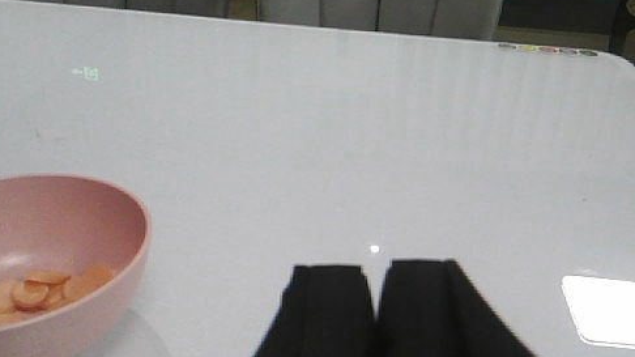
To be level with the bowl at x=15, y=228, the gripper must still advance 0.234 m.
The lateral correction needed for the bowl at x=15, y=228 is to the left.
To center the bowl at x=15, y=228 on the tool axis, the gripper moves 0.205 m to the left and 0.112 m down.
